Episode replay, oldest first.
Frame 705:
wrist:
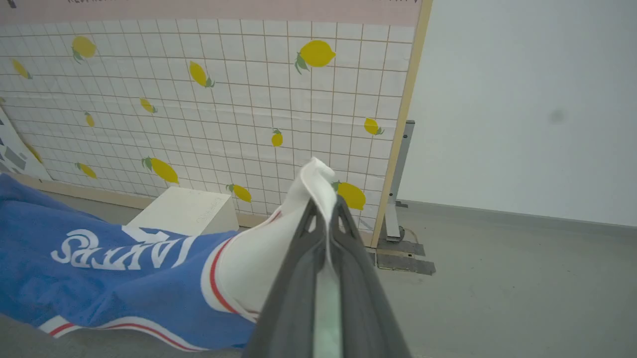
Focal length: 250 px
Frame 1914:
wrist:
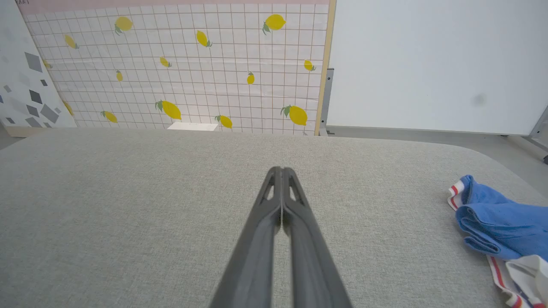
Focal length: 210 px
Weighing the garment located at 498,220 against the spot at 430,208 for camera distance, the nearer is the garment located at 498,220.
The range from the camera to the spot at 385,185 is 30.5 cm.
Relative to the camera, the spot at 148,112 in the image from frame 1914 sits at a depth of 95.4 cm.
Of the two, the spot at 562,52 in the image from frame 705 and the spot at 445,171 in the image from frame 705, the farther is the spot at 445,171 in the image from frame 705.
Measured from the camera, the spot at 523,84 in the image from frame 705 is 57.6 cm away.
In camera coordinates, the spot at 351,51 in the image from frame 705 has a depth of 45.6 cm.
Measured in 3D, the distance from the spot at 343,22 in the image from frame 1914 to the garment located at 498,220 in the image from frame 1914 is 85.4 cm.
